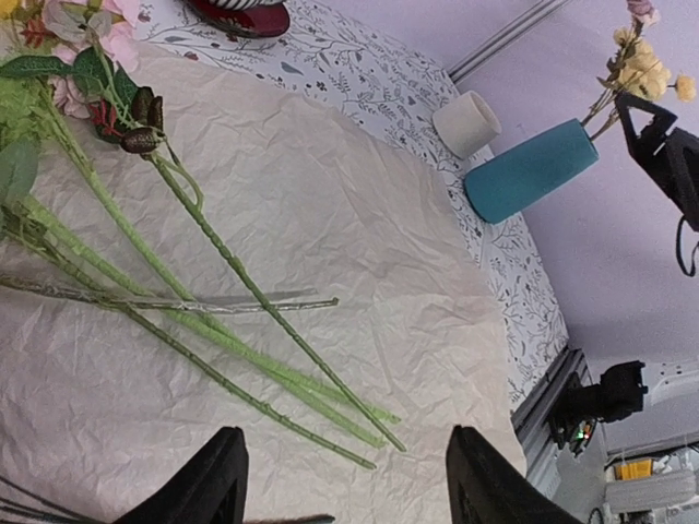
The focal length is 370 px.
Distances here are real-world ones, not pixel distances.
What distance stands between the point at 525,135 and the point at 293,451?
32.11 inches

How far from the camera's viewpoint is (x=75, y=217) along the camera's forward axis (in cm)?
19.4

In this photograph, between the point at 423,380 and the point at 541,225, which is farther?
the point at 541,225

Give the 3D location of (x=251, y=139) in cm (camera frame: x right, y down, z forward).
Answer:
(-8.6, -10.7, 31.8)

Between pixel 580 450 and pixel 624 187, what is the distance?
1.739 feet

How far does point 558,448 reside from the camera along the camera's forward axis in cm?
47.6

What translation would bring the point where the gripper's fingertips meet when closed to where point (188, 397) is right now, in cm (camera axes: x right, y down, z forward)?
(-9.6, 3.4, 10.7)

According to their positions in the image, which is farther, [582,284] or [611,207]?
[582,284]

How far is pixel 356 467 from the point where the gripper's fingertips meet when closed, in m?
0.196

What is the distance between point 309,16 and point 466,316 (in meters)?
0.487

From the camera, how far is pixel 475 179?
0.553 metres

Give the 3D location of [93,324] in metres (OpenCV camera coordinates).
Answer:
(-0.148, 0.040, 0.181)

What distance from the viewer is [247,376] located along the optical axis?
23.4 cm

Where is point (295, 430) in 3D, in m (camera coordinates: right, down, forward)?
(-0.036, 0.121, 0.239)

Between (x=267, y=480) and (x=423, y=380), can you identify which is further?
(x=423, y=380)

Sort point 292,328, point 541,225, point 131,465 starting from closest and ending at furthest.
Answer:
point 131,465 → point 292,328 → point 541,225

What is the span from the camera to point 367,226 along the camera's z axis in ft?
1.213

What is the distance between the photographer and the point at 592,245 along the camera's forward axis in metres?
0.681

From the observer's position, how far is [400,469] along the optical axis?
10.83 inches

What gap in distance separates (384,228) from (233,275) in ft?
0.606

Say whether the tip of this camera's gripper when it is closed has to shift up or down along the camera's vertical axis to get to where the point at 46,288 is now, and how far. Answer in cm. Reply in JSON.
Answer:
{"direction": "up", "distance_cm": 3.4}

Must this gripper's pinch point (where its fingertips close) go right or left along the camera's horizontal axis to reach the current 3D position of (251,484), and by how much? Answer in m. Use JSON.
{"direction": "left", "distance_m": 0.060}

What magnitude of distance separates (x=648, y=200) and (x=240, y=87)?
76.4cm

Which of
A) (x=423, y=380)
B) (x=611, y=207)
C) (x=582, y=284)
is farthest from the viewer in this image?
(x=582, y=284)

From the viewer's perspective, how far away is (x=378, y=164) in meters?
0.429

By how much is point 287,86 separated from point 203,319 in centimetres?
28.4

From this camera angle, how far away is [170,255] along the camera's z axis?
0.759 feet
